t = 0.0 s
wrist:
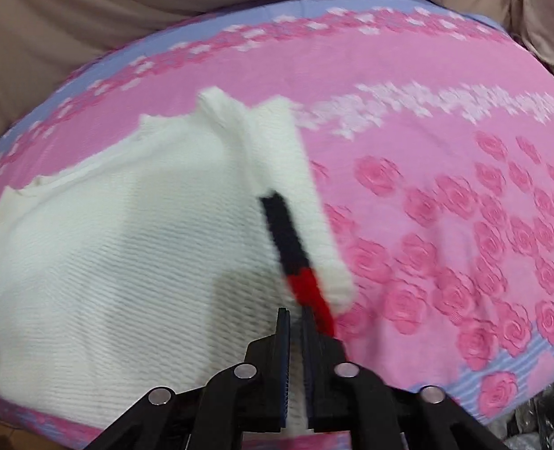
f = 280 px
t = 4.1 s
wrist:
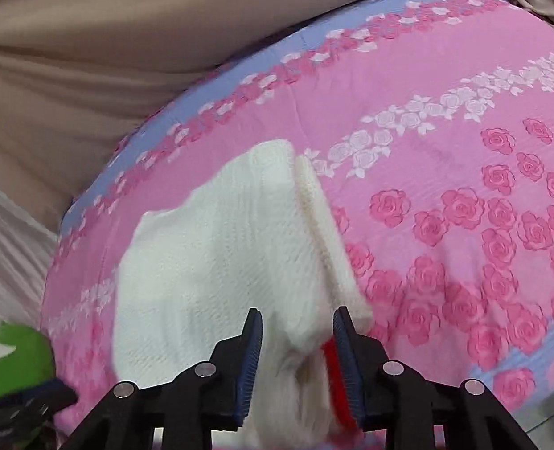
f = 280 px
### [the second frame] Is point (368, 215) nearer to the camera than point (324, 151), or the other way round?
point (368, 215)

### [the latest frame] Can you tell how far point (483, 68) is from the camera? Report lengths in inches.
9.3

